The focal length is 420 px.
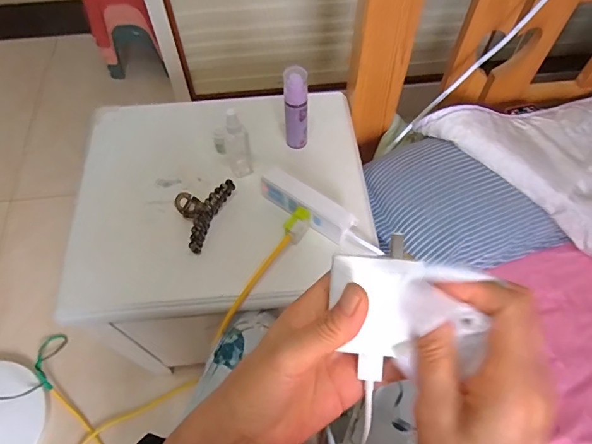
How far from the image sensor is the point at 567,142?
745 millimetres

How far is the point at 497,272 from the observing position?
71.2 cm

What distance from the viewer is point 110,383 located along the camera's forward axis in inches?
41.74

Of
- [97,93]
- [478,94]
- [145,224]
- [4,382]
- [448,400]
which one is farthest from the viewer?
[97,93]

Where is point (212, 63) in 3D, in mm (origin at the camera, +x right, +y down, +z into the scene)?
(-227, -431, 1151)

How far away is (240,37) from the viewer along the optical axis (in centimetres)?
111.7

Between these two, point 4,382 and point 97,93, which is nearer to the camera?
point 4,382

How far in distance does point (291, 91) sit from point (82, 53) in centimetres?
116.7

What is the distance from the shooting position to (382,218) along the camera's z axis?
0.73 metres

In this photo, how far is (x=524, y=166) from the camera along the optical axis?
728mm

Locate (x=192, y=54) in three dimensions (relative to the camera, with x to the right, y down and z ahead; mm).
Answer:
(-271, -441, 1115)

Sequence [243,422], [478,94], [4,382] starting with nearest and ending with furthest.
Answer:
[243,422]
[478,94]
[4,382]

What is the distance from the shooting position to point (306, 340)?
229 mm

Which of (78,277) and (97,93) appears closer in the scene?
(78,277)

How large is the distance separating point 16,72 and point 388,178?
4.276ft

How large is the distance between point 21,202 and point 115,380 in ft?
1.96

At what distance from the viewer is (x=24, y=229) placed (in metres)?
1.22

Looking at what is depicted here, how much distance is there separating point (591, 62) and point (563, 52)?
0.45 m

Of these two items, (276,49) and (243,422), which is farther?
(276,49)

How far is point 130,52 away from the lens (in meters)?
1.43

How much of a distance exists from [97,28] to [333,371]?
1354 mm

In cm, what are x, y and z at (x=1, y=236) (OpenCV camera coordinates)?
(-82.7, 4.2, 119.1)

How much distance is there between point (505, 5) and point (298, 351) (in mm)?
675
